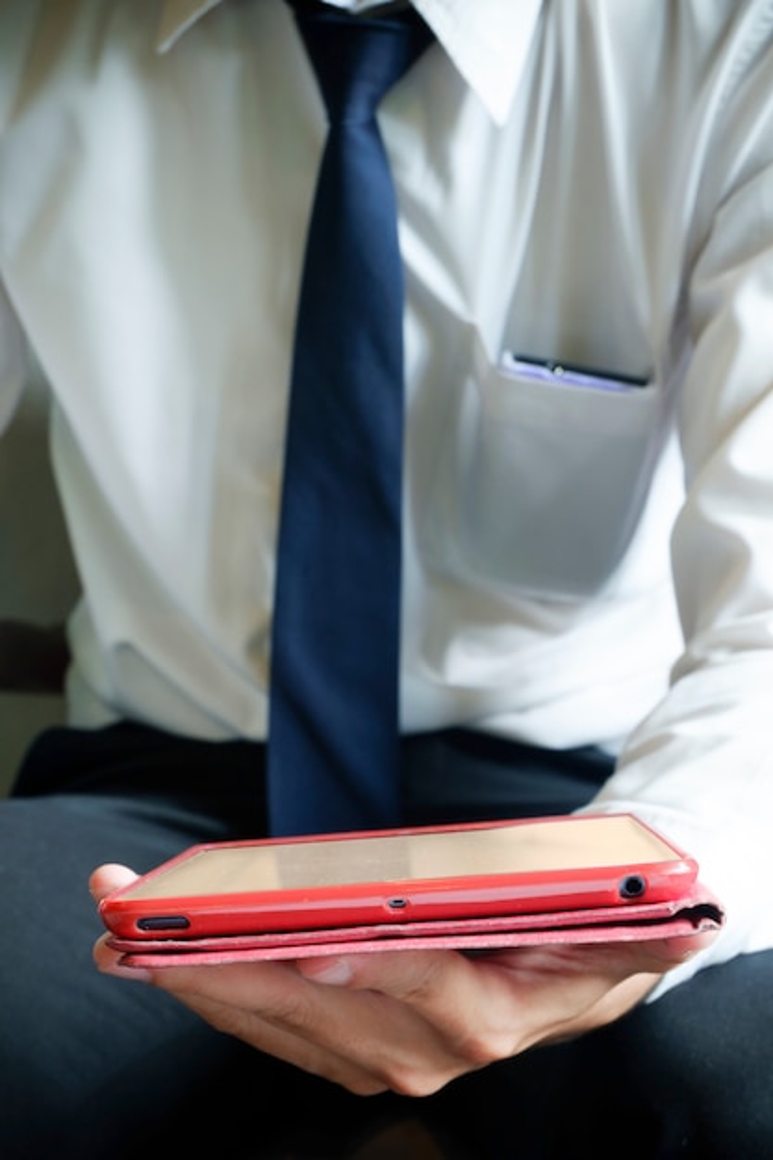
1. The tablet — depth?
about 67.8 cm
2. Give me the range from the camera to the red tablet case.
about 66.0 cm
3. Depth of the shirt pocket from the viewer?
about 102.7 cm
